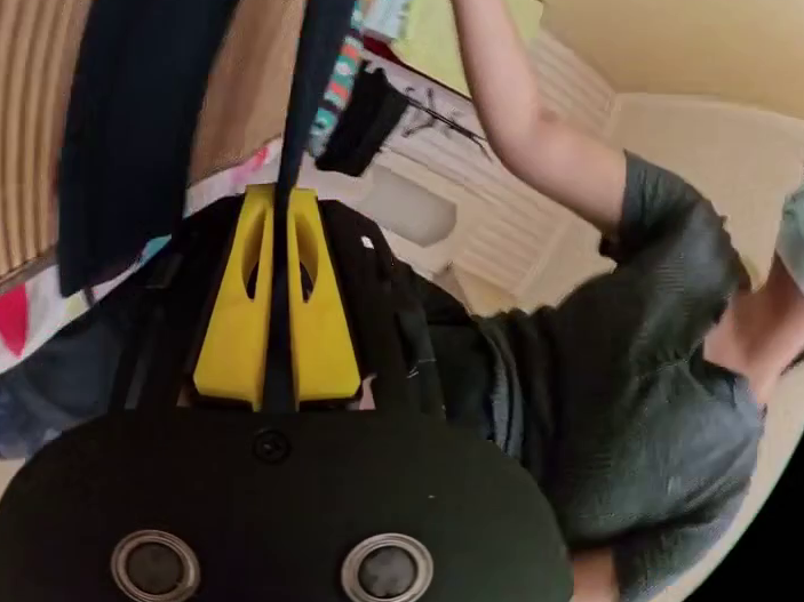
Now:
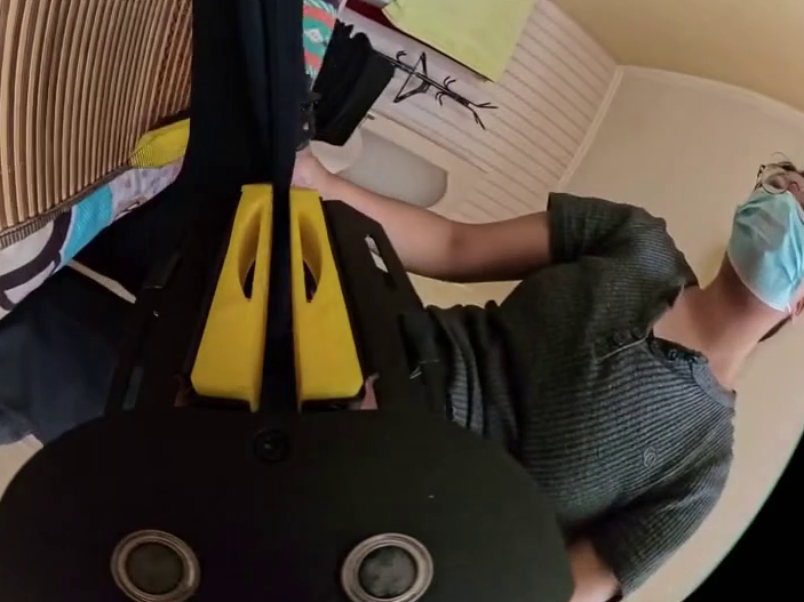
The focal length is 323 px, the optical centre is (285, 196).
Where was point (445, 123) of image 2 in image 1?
[453, 157]
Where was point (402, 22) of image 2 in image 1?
[409, 58]
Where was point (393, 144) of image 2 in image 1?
[404, 178]
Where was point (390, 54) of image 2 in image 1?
[400, 89]
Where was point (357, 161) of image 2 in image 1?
[370, 194]
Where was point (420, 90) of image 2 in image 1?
[428, 125]
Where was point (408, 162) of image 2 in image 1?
[417, 196]
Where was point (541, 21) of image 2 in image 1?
[542, 53]
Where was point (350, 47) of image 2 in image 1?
[369, 81]
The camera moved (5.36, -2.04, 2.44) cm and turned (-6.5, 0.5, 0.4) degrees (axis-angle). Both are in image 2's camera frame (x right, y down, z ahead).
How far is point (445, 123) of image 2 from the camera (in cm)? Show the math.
Match in image 1: (453, 157)
Lens distortion: too large to triangulate
Depth ≈ 205.5 cm
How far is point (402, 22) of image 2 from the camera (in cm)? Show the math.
Match in image 1: (409, 58)
Lens distortion: too large to triangulate
Depth ≈ 162.6 cm
